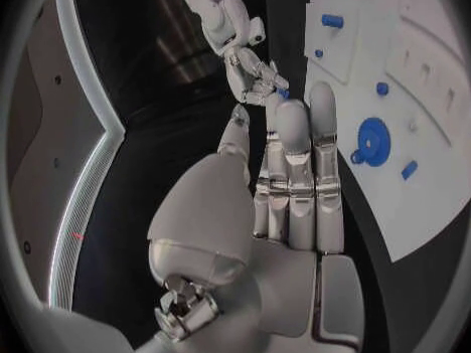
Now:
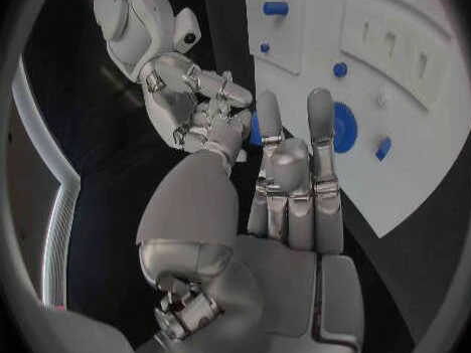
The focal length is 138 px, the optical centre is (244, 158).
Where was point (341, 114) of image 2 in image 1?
[378, 129]
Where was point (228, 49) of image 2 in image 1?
[284, 46]
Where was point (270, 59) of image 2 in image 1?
[322, 65]
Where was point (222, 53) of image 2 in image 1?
[278, 49]
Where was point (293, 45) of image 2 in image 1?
[344, 57]
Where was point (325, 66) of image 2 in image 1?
[370, 83]
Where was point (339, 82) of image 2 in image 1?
[380, 100]
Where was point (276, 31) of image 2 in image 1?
[330, 41]
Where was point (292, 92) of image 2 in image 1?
[338, 99]
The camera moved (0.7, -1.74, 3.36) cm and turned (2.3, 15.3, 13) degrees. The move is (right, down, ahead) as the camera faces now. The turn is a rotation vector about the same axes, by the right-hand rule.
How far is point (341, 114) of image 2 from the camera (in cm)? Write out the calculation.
Match in image 1: (378, 129)
Lens distortion: too large to triangulate
Depth: about 14.9 cm
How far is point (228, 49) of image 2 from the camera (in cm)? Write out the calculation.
Match in image 1: (284, 46)
Lens distortion: too large to triangulate
Depth: about 42.2 cm
